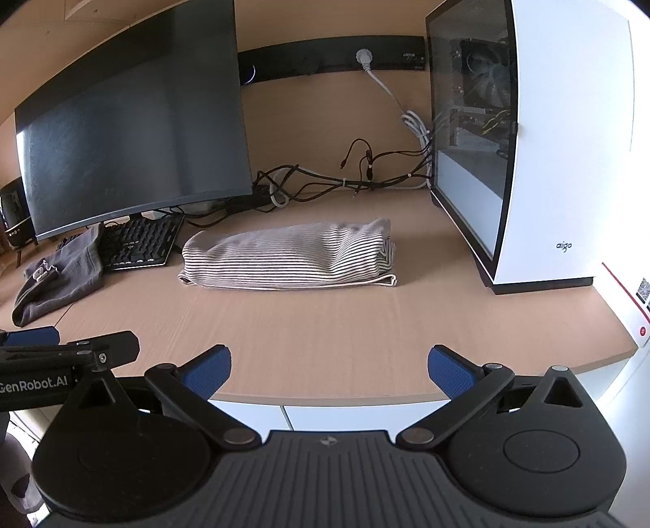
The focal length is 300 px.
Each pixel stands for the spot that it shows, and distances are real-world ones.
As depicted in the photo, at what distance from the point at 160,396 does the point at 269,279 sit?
33.1 cm

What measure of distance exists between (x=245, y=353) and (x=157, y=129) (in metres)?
0.451

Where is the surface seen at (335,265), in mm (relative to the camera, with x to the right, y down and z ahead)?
(8, -12, 389)

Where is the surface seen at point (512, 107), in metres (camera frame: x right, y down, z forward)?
(0.187, -0.171, 0.234)

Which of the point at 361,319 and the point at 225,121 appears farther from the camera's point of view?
the point at 225,121

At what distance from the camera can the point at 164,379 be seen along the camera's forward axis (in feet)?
0.253

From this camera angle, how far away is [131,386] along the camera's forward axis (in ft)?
0.244

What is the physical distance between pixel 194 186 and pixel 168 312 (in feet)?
0.823

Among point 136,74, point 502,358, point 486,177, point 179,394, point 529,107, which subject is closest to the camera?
point 179,394

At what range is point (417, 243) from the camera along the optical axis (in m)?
0.485

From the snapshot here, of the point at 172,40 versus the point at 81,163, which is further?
the point at 81,163

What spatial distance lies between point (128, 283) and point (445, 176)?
0.638 meters

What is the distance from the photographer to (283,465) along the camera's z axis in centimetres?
4.8

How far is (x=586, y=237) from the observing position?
0.298 metres

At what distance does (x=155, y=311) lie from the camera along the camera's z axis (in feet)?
1.319

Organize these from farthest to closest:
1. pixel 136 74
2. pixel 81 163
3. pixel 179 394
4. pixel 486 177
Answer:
pixel 81 163 → pixel 136 74 → pixel 486 177 → pixel 179 394

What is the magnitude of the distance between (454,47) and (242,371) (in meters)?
0.557

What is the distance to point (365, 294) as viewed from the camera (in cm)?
39.1

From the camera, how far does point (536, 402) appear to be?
0.060m

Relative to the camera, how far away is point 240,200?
0.669m

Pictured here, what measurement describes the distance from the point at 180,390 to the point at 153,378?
1.2cm

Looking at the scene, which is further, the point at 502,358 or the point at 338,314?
the point at 338,314

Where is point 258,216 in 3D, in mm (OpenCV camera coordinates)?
(-150, -127, 641)
